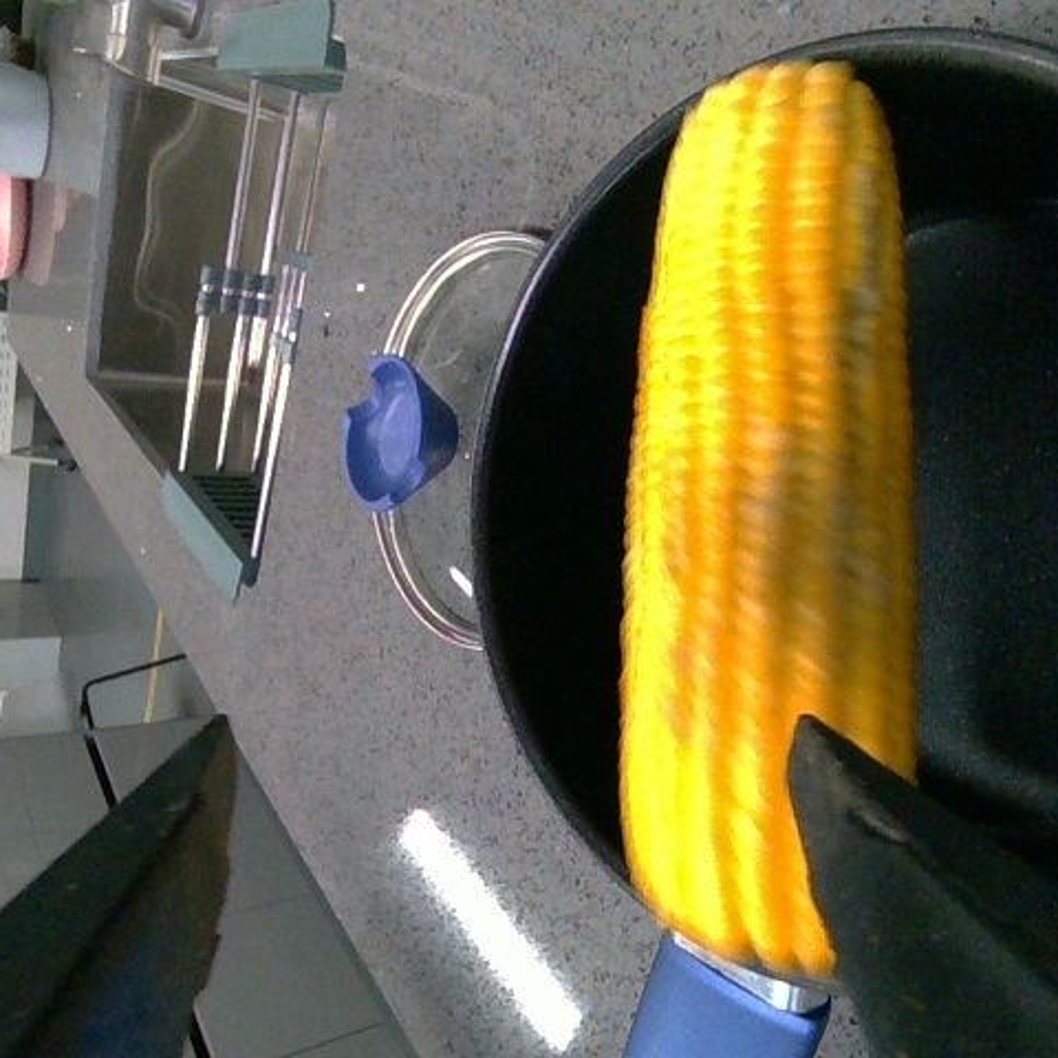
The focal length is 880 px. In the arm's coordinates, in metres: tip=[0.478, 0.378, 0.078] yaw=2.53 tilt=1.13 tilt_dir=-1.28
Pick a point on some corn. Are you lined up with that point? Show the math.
Corn: pixel (770, 607)
Going straight down, the gripper lands at: (849, 705)
Offset right in the picture ≈ -0.008 m
Offset up in the picture ≈ 0.015 m
Picture right, in the arm's axes = (cos(yaw), sin(yaw)) = (cos(2.53), sin(2.53)) = (-0.819, 0.574)
Picture up, in the arm's axes = (-sin(yaw), cos(yaw)) = (-0.574, -0.819)
Move = offset right · picture right + offset up · picture up = -0.008 · (-0.819, 0.574) + 0.015 · (-0.574, -0.819) = (-0.002, -0.017) m
New position = tip + move = (0.478, 0.378) + (-0.002, -0.017) = (0.476, 0.361) m
Distance to move = √((-0.002)² + (-0.017)²) = 0.017 m
Lined up (within 0.02 m)? 0.017 < 0.02, so yes
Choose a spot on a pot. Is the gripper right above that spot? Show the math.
Pot: pixel (1006, 126)
Going straight down, the gripper lands at: (849, 705)
Offset right in the picture ≈ 0.010 m
Offset up in the picture ≈ 0.101 m
Picture right, in the arm's axes = (cos(yaw), sin(yaw)) = (cos(2.53), sin(2.53)) = (-0.819, 0.574)
Picture up, in the arm's axes = (-sin(yaw), cos(yaw)) = (-0.574, -0.819)
Move = offset right · picture right + offset up · picture up = 0.010 · (-0.819, 0.574) + 0.101 · (-0.574, -0.819) = (-0.066, -0.077) m
New position = tip + move = (0.478, 0.378) + (-0.066, -0.077) = (0.412, 0.301) m
Distance to move = √((-0.066)² + (-0.077)²) = 0.101 m
Lined up (within 0.02 m)? 0.101 ≥ 0.02, so no
